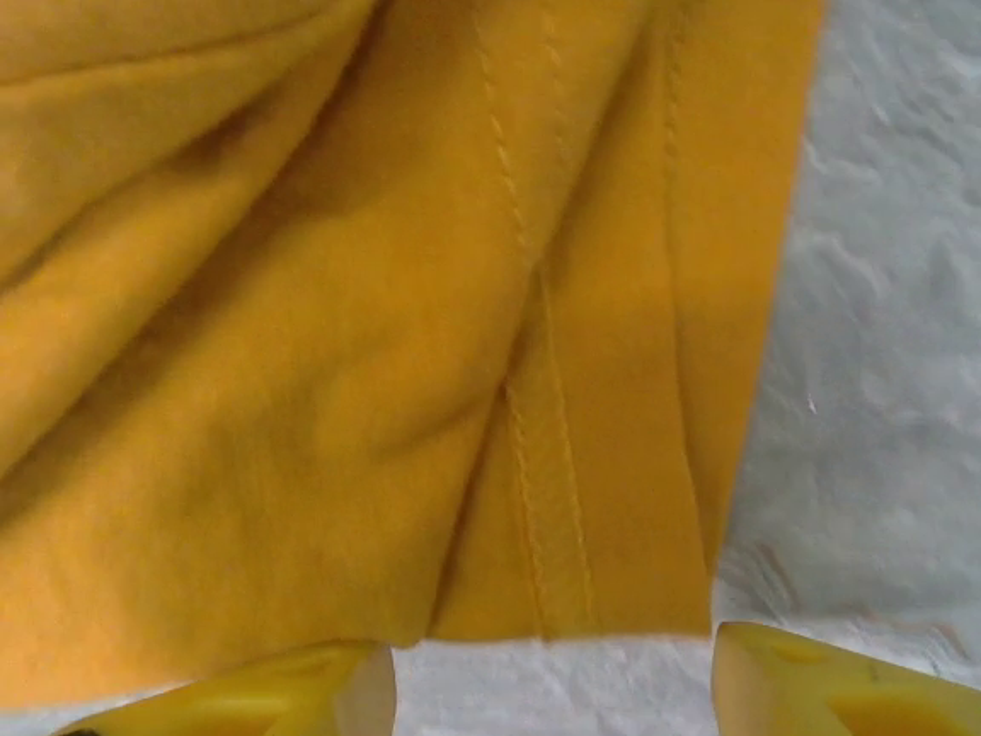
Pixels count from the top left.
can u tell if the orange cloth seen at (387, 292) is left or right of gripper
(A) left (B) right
A
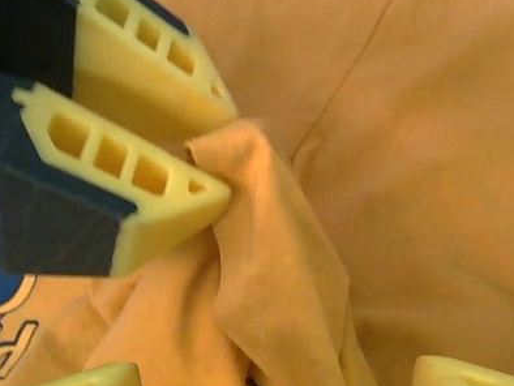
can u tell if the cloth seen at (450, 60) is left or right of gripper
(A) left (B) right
B
